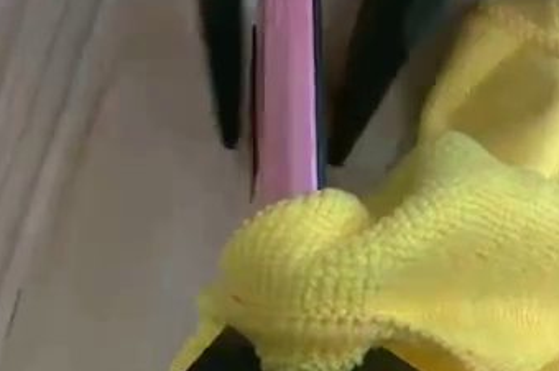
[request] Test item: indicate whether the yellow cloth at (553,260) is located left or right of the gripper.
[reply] right
